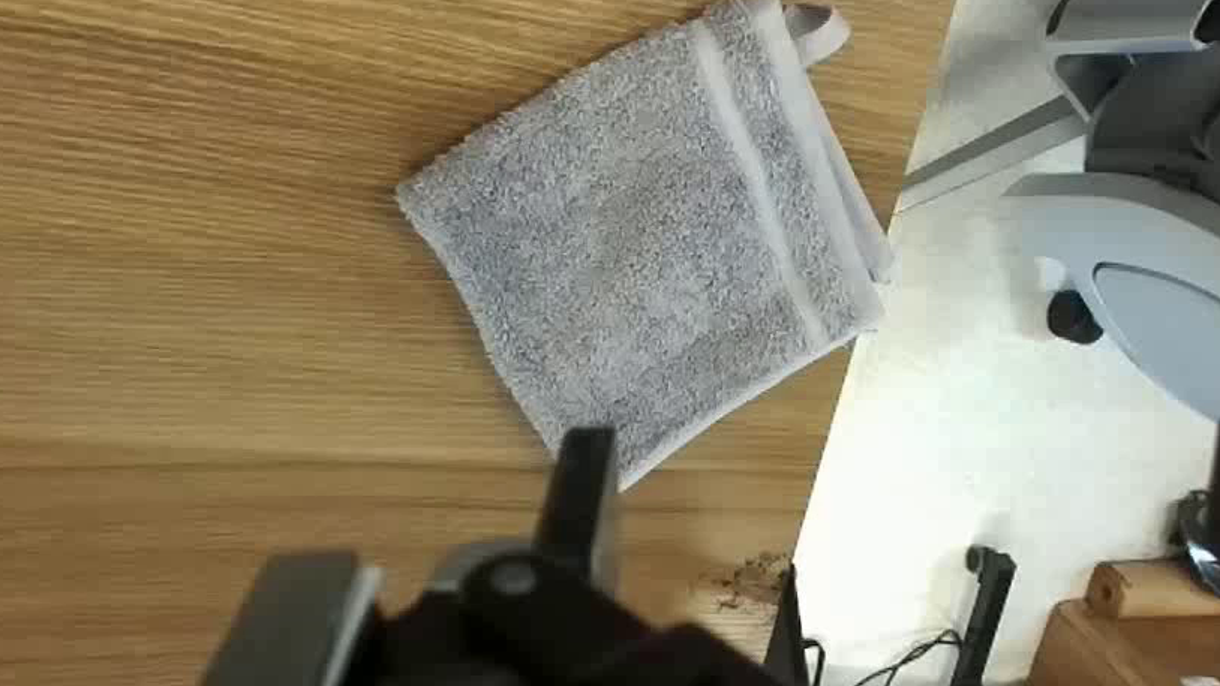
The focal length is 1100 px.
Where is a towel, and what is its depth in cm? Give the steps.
Pixel: (660, 228)
Endpoints: (484, 347), (837, 139)
Size in pixels = √((837 - 484)² + (347 - 139)²) = 410 px
Actual size ≈ 17.3 cm
Distance = focal length · actual size / size in pixels = 1100 · 17.3 / 410 = 46.4 cm
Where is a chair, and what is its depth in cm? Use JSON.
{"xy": [1199, 316], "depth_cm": 67.5}
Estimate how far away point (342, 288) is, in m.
0.459
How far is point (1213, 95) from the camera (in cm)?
61.5
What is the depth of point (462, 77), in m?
0.436
